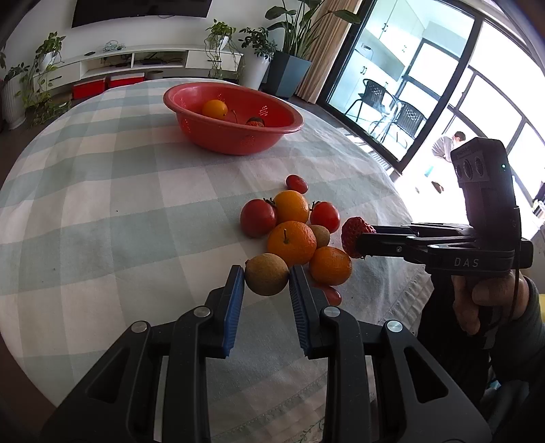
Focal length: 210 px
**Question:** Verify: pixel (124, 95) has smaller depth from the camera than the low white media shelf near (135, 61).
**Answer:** Yes

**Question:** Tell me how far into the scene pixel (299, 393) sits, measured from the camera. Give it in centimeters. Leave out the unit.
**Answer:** 10.3

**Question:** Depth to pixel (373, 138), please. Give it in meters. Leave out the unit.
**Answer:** 2.030

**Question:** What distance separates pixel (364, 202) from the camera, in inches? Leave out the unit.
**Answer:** 11.4

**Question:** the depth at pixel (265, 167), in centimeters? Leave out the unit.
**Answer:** 26.5

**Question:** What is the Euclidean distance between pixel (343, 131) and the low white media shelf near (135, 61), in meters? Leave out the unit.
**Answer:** 2.252

